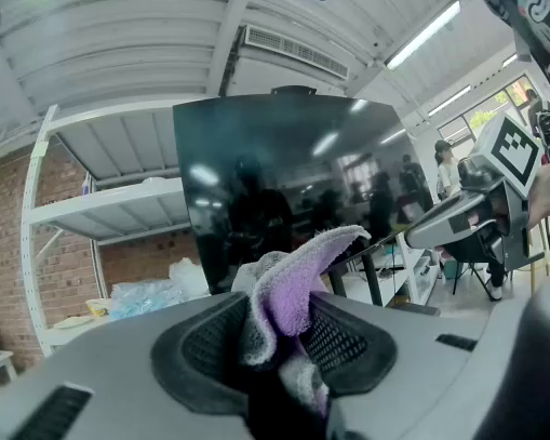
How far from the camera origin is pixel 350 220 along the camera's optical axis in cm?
56.8

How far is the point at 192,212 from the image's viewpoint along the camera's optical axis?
0.432 metres

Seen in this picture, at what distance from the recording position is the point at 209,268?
1.387ft

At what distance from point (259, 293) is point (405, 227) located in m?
0.841

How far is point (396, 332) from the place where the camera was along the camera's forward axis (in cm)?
6.0

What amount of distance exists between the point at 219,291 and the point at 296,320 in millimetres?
389

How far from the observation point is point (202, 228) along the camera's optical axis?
43.4cm

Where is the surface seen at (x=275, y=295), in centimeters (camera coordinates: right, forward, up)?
(0.0, 9.4, -4.6)

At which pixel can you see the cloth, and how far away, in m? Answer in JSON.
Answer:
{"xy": [300, 275], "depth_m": 0.097}

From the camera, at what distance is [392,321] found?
66 mm

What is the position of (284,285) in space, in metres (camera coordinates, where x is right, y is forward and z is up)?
(0.006, 0.094, -0.040)

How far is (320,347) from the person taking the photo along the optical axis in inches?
3.45

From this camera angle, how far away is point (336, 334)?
0.077 m

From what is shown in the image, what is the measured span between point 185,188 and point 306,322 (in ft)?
1.533

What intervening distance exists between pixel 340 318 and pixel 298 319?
29mm

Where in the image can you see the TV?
(284, 177)
